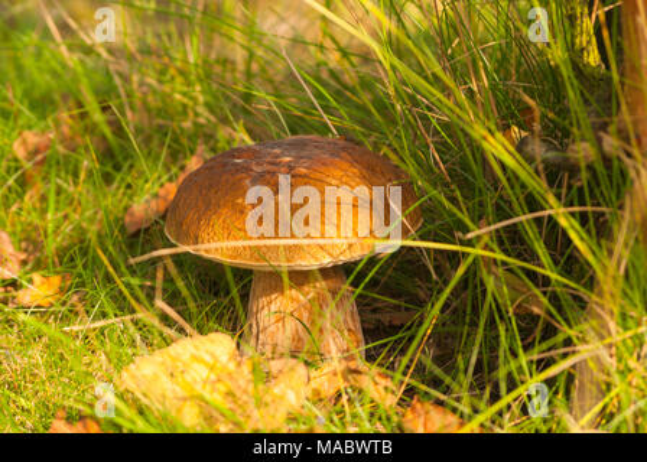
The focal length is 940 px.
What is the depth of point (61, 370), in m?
0.461
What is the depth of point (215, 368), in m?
0.415
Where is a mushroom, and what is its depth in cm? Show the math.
Position in the image: (296, 234)
Endpoints: (227, 153), (363, 352)
Size in the image = sqrt((363 - 227)^2 + (352 - 153)^2) = 241 px
True size ≈ 11.2 cm
Distance from the camera = focal length * true size / size in the image = 940 * 11.2 / 241 = 43.7 cm
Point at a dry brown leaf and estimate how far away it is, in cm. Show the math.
Position in the image: (215, 386)
Endpoints: (122, 373), (304, 399)
Size in the image = sqrt((304 - 122)^2 + (399 - 373)^2) = 184 px
True size ≈ 8.0 cm
Distance from the camera = focal length * true size / size in the image = 940 * 8.0 / 184 = 40.9 cm
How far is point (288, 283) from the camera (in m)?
0.458
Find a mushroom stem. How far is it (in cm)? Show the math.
Position in the image: (304, 314)
Endpoints: (250, 305), (360, 324)
Size in the image = sqrt((360 - 250)^2 + (324 - 305)^2) = 112 px
True size ≈ 5.7 cm
Distance from the camera = focal length * true size / size in the image = 940 * 5.7 / 112 = 47.8 cm
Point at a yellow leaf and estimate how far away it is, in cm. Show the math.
Position in the image: (42, 290)
Endpoints: (15, 301), (67, 279)
Size in the image = sqrt((67 - 15)^2 + (301 - 279)^2) = 56 px
True size ≈ 3.2 cm
Distance from the camera = focal length * true size / size in the image = 940 * 3.2 / 56 = 53.7 cm
